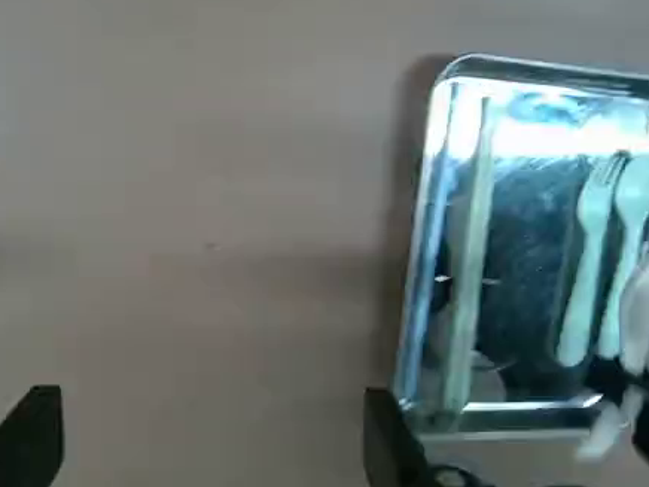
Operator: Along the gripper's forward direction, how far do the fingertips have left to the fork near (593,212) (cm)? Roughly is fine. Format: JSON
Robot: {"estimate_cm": 27}
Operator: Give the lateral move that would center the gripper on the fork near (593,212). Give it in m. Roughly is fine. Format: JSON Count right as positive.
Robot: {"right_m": 0.26}
